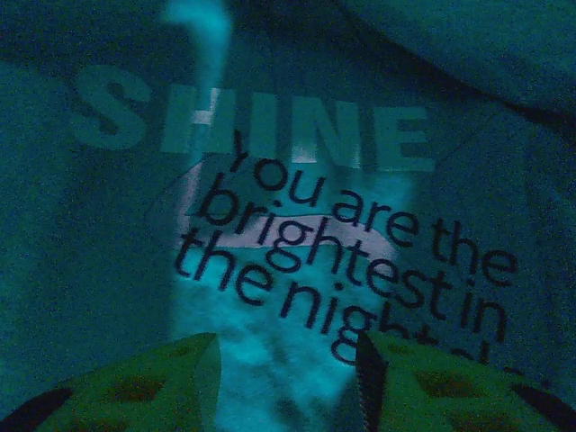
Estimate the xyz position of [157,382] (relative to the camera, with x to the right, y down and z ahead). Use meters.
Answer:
(-0.025, 0.033, 0.070)

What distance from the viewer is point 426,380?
70mm

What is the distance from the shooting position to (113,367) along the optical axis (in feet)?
0.233

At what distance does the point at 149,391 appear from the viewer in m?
0.072

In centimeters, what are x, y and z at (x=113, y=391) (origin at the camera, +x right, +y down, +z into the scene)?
(-3.3, 3.4, 6.7)

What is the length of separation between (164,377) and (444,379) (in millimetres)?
56

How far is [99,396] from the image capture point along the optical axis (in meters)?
0.063

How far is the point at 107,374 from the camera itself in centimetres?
6.9

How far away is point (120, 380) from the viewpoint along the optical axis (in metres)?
0.069

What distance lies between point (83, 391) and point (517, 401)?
2.95 inches

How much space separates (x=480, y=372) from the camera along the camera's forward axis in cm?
6.8

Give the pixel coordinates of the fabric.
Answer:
(90, 270)

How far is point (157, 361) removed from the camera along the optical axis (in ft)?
0.243
